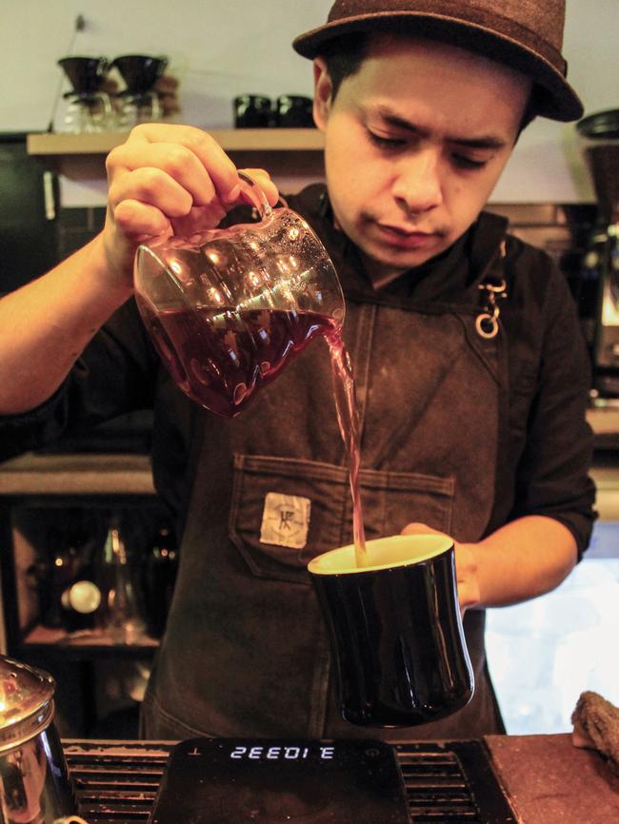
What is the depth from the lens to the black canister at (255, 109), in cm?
217.8
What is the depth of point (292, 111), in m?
2.16
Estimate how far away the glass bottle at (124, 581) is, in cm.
207.0
